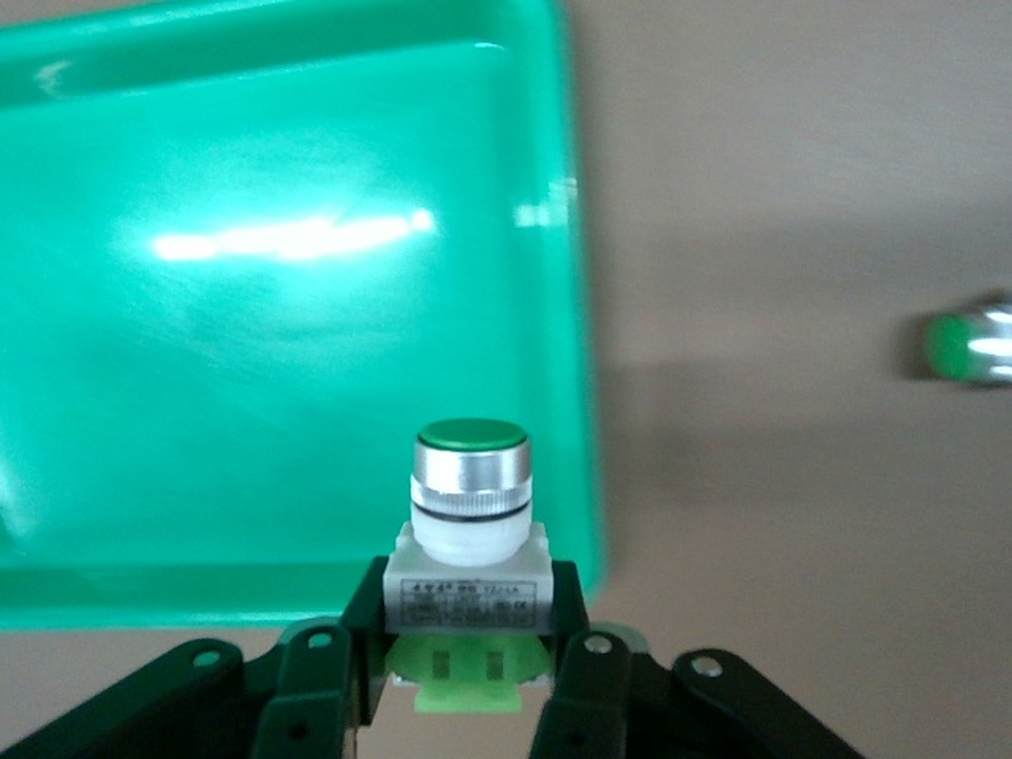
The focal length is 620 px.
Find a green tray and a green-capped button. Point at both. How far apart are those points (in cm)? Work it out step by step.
Green tray: at (290, 217), depth ≈ 25.2 cm
Green-capped button: at (468, 435), depth ≈ 14.2 cm
Gap across the image ≈ 11.5 cm
Depth gap = 25.2 - 14.2 = 11.0 cm
Distance = √(gap across the image² + depth gap²) = √(11.5² + 11.0²) = 15.9 cm
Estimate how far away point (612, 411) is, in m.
0.256
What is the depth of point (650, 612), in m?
0.275
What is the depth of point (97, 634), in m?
0.312
